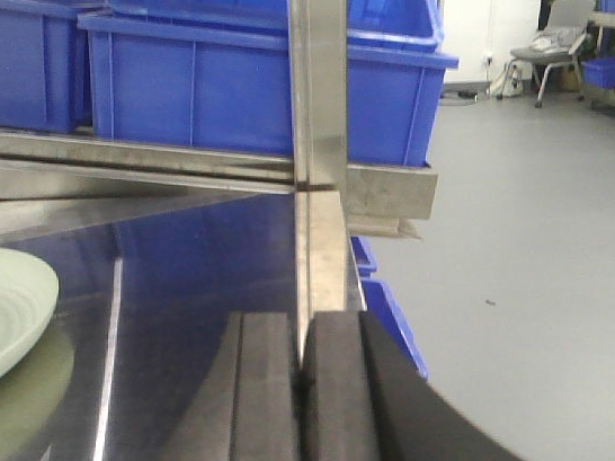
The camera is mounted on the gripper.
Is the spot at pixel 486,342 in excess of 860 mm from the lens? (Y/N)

Y

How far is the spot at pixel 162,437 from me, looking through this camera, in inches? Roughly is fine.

about 13 in

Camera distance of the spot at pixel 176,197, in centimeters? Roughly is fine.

about 67 cm

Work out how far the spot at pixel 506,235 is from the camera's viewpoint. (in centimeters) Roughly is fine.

about 246 cm

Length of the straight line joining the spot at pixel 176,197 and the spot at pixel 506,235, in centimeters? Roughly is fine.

about 207 cm

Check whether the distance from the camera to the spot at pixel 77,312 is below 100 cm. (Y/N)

Y

